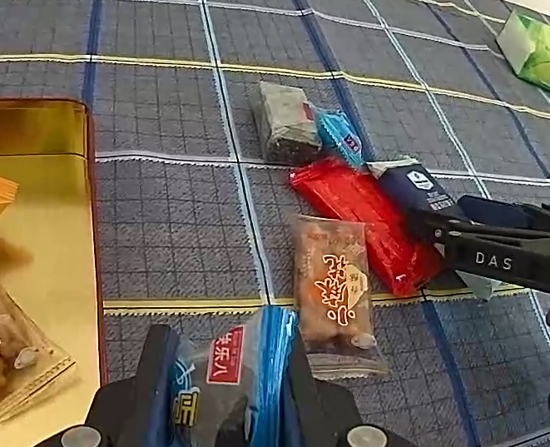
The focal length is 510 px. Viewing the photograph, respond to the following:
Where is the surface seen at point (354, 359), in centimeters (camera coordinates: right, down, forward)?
(4.5, 7.5, 27.5)

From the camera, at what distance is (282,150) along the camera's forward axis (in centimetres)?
34.5

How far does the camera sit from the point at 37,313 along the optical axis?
0.247 meters

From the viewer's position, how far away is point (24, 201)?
0.285 metres

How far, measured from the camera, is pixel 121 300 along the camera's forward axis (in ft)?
0.869

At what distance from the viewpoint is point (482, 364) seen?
30.1 cm

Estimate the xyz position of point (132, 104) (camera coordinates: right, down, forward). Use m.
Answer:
(-0.103, -0.087, 0.356)

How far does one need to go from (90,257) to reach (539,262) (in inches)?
9.54

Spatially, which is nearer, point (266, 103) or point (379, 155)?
point (266, 103)

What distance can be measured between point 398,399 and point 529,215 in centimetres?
15.6

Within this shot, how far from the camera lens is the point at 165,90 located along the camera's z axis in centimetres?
37.6

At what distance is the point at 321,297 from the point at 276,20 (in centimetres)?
31.6

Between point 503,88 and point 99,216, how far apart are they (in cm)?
46.3

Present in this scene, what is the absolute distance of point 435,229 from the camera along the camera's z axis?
0.991 ft

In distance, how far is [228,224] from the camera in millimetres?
315

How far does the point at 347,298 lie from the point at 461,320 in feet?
0.304

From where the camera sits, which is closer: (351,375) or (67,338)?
(67,338)

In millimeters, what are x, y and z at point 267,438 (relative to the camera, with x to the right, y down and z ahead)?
(-1, 41, 91)

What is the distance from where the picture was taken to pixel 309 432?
79 millimetres

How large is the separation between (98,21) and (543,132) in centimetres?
46.6

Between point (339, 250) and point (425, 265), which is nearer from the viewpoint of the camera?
point (339, 250)

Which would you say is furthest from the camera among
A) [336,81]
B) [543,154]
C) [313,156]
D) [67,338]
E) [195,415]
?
[543,154]

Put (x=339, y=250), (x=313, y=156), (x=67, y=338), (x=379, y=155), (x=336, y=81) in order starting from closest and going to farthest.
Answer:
(x=67, y=338) → (x=339, y=250) → (x=313, y=156) → (x=379, y=155) → (x=336, y=81)
